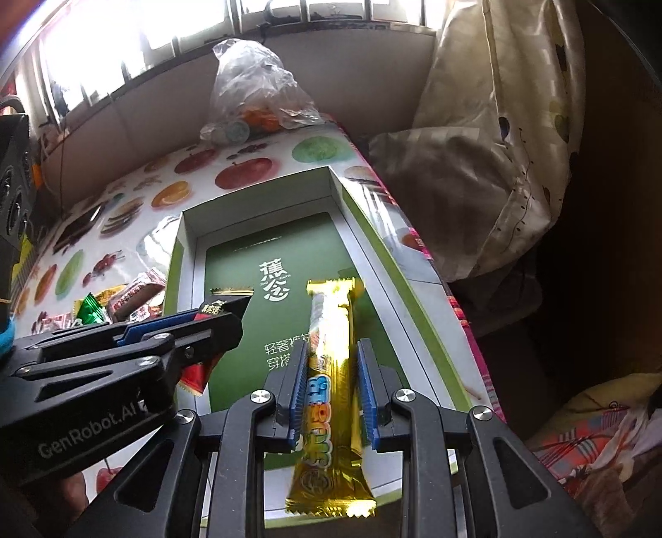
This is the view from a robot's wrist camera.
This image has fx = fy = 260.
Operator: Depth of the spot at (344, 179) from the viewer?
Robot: roughly 27.0 cm
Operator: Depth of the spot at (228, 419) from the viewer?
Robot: roughly 6.6 cm
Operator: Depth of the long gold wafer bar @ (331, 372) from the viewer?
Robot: roughly 10.7 cm
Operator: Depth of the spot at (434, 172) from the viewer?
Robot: roughly 43.5 cm
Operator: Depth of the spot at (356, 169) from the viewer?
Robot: roughly 28.4 cm
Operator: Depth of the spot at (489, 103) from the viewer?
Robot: roughly 35.1 cm
